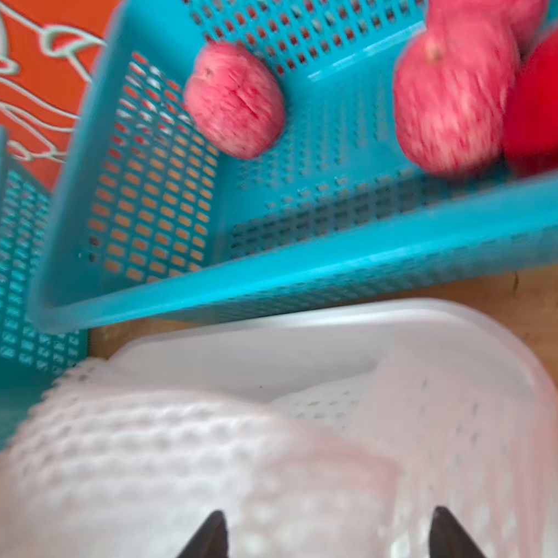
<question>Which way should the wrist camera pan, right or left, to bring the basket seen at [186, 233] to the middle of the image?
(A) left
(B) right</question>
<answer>A</answer>
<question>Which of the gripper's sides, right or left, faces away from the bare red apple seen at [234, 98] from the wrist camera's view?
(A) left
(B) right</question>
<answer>B</answer>
